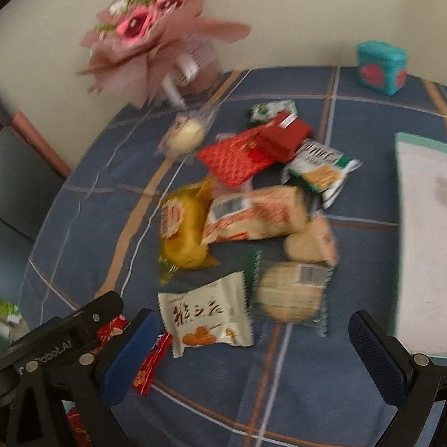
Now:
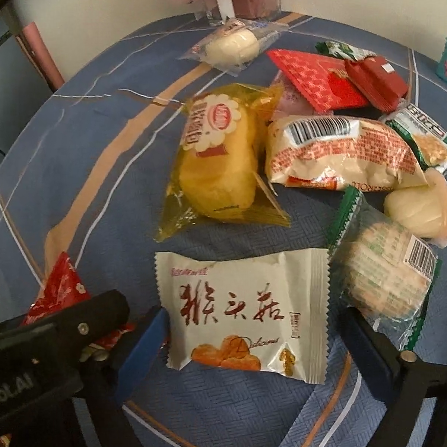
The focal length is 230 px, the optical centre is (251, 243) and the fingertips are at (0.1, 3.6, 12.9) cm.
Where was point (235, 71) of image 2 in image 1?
[191, 157]
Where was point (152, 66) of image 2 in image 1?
[137, 159]
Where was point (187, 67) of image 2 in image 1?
[159, 163]
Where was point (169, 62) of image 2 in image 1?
[148, 158]
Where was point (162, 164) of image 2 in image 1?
[157, 242]
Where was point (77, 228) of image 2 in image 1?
[114, 288]
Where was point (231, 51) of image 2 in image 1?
[183, 146]
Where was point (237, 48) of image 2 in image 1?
[187, 142]
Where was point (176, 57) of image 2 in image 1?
[150, 153]
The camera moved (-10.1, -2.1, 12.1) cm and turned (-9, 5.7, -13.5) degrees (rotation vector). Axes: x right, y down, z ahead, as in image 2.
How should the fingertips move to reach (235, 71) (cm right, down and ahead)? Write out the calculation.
Same point in image 1: (191, 157)
Lens distortion: too large to triangulate
Depth ≈ 15.1 cm
Right of the camera ≈ -1.3 cm
Down from the camera ≈ -14.3 cm
From the fingertips = (right, down, depth) - fingertips = (-1.3, -14.3, 15.1) - (0.1, 3.6, 12.9) = (-1.4, -17.9, 2.2) cm
Between the fingers? no
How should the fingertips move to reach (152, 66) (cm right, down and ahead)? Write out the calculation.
Same point in image 1: (137, 159)
Lens distortion: too large to triangulate
Depth ≈ 17.1 cm
Right of the camera ≈ -10.4 cm
Down from the camera ≈ -18.6 cm
From the fingertips = (right, down, depth) - fingertips = (-10.4, -18.6, 17.1) - (0.1, 3.6, 12.9) = (-10.5, -22.2, 4.2) cm
Between the fingers? no
